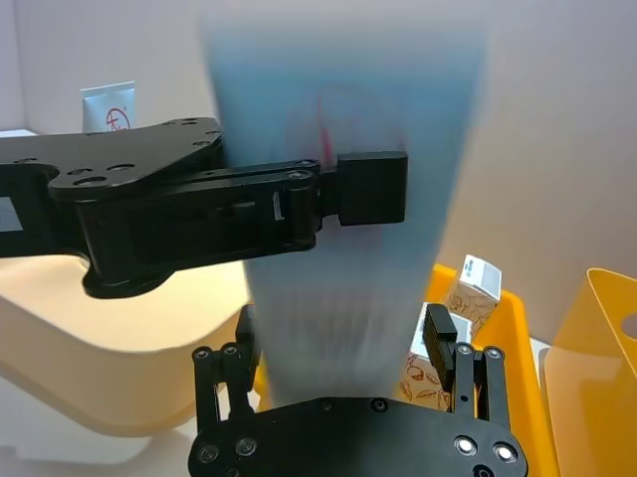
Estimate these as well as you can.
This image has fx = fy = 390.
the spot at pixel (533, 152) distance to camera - 15.8 in
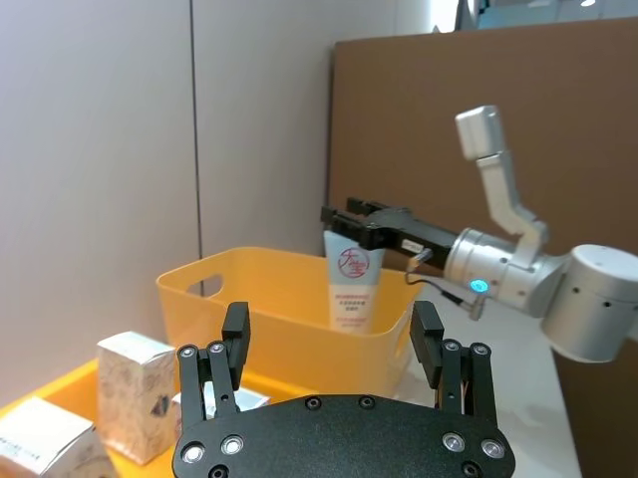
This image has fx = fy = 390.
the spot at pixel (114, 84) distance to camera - 16.8 in
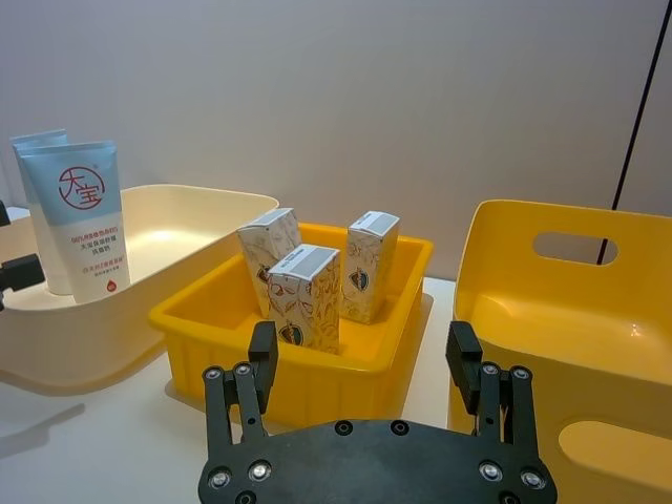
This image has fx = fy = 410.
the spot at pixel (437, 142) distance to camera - 18.8 in
